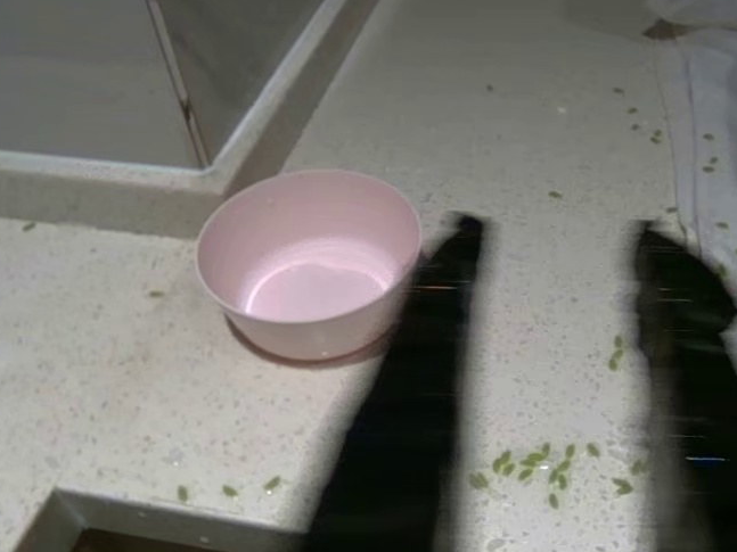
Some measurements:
closest between point 197,165 and point 587,139: point 197,165
farther from lens, point 556,414 or point 6,46: point 6,46
camera depth of point 328,191 (cm): 44
point 38,91 range from camera (cm): 45
depth reading for point 385,189 (cm): 43
